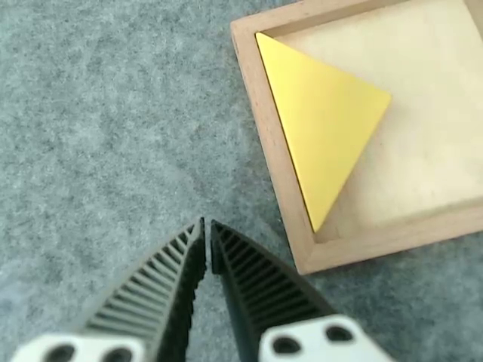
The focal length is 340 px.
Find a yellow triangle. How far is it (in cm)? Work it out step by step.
Location: (324, 128)
Opposite edges: (284, 133), (390, 102)
Apparent span = sqrt((390 - 284)^2 + (133 - 102)^2) = 110 px
Real span: about 4.4 cm
Distance = focal length * real span / apparent span = 340 * 4.4 / 110 = 13.6 cm
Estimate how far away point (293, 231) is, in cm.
13.2
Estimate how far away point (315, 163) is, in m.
0.14
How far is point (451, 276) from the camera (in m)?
0.13
